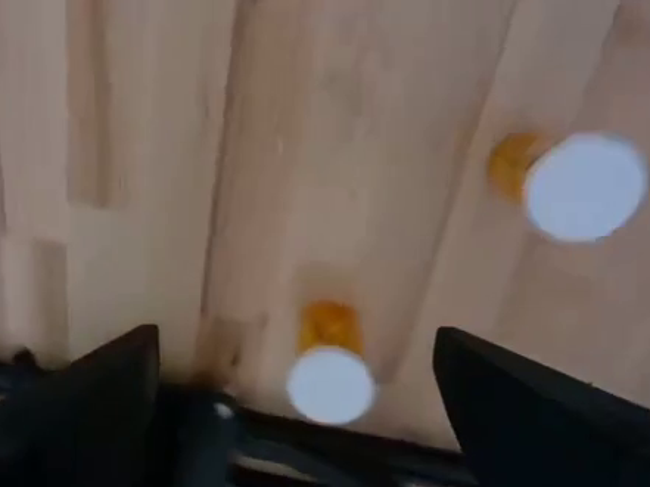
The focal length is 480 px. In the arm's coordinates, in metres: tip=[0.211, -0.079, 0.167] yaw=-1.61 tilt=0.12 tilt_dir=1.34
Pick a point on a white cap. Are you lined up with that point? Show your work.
White cap: pixel (588, 177)
Where the gripper would land: (318, 202)
Offset right in the picture ~ 0.116 m
Offset up in the picture ~ 0.026 m
Picture right, in the arm's axes = (cos(yaw), sin(yaw)) = (cos(-1.61), sin(-1.61)) = (-0.039, -0.999)
Picture up, in the arm's axes = (-sin(yaw), cos(yaw)) = (0.999, -0.039)
Move = offset right * picture right + offset up * picture up = 0.116 * (-0.039, -0.999) + 0.026 * (0.999, -0.039) = (0.021, -0.117) m
Goal = tip + move = (0.211, -0.079) + (0.021, -0.117) = (0.232, -0.196) m
Length of the move = sqrt(0.021**2 + (-0.117)**2) = 0.119 m
Lined up (within 0.02 m)? 0.119 >= 0.02, so no
